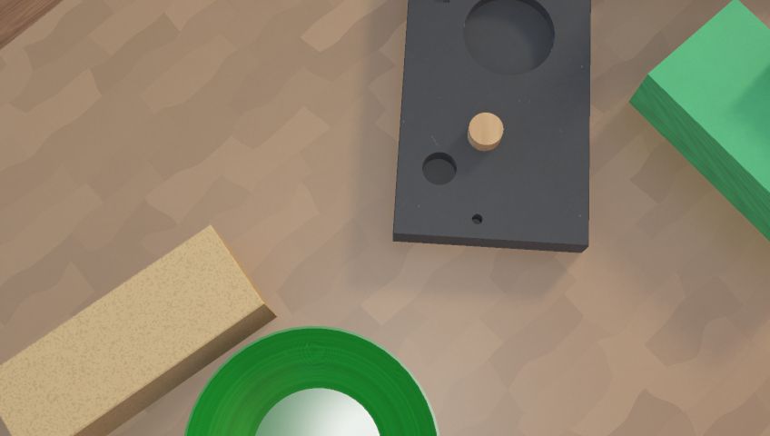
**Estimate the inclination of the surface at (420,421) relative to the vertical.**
38°.

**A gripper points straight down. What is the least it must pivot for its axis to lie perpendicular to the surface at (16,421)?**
0°.

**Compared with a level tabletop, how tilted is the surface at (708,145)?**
90°.

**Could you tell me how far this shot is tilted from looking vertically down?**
14°.

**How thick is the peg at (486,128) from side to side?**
0.7 in.

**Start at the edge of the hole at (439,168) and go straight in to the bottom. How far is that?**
0.5 in.

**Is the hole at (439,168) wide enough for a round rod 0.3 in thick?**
Yes.

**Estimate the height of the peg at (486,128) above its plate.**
0.4 in.

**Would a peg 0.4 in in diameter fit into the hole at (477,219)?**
No.

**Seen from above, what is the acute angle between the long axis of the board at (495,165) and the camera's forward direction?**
6°.

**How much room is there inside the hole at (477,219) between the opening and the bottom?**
0.4 in.

